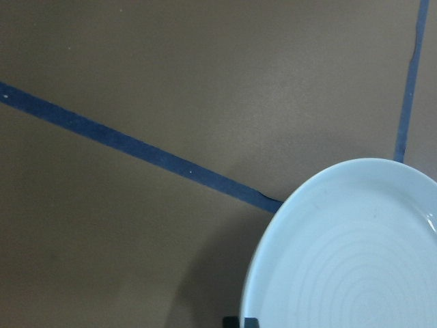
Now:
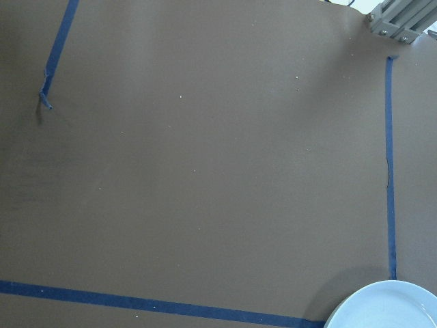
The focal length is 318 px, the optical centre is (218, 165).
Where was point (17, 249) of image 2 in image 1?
out of view
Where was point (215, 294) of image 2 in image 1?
[123, 113]
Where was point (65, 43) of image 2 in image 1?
out of view
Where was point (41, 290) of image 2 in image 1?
out of view
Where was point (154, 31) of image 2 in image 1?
out of view
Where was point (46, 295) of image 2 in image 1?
out of view
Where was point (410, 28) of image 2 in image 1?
out of view
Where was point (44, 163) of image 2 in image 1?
out of view
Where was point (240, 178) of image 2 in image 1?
out of view
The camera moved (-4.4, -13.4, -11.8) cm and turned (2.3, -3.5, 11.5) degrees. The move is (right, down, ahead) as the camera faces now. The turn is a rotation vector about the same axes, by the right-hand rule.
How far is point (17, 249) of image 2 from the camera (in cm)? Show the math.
Match in image 1: out of view, so can't triangulate
Depth: about 27.4 cm
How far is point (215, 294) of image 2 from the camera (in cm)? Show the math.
Match in image 1: (123, 113)
Lens distortion: small
Without the rotation = (123, 113) rotated by (-2.3, 3.5, -11.5) degrees = (137, 144)
Disparity in y = 144 - 294 = -150 px
Pixels from centre = 144 - 165 = -21 px
Depth = (focal length * move down - pixels from centre * move ahead) / disparity = (318 * (-13.4) - (-21) * (-11.8)) / (-150) = (-4261.2 - 247.8) / (-150) = -4509 / (-150) = 30.1 cm
